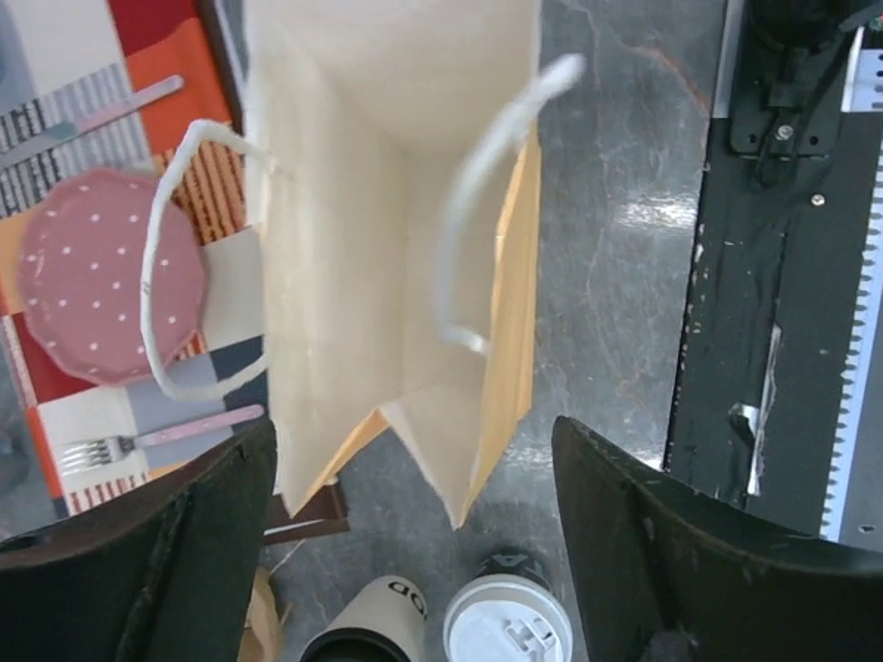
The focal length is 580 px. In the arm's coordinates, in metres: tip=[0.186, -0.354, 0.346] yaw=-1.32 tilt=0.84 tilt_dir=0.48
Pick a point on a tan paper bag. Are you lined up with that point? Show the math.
Tan paper bag: pixel (426, 229)
Going straight down, the gripper lands at: (515, 352)
Error right in the image ~ -0.066 m
Error up in the image ~ 0.096 m
Image right, in the arm's axes = (cos(yaw), sin(yaw)) = (cos(-1.32), sin(-1.32)) = (0.248, -0.969)
Image up, in the arm's axes = (-sin(yaw), cos(yaw)) = (0.969, 0.248)
Move = error right * image right + error up * image up = -0.066 * (0.248, -0.969) + 0.096 * (0.969, 0.248) = (0.077, 0.088) m
Goal = tip + move = (0.186, -0.354) + (0.077, 0.088) = (0.263, -0.266) m
Length of the move = sqrt(0.077**2 + 0.088**2) = 0.117 m
Lined up (within 0.02 m)? 0.117 >= 0.02, so no
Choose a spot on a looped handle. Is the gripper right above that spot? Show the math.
Looped handle: pixel (226, 387)
Going straight down, the gripper lands at: (515, 352)
Error right in the image ~ -0.258 m
Error up in the image ~ -0.034 m
Image right, in the arm's axes = (cos(yaw), sin(yaw)) = (cos(-1.32), sin(-1.32)) = (0.248, -0.969)
Image up, in the arm's axes = (-sin(yaw), cos(yaw)) = (0.969, 0.248)
Move = error right * image right + error up * image up = -0.258 * (0.248, -0.969) + (-0.034) * (0.969, 0.248) = (-0.097, 0.242) m
Goal = tip + move = (0.186, -0.354) + (-0.097, 0.242) = (0.089, -0.112) m
Length of the move = sqrt((-0.097)**2 + 0.242**2) = 0.261 m
Lined up (within 0.02 m)? 0.261 >= 0.02, so no
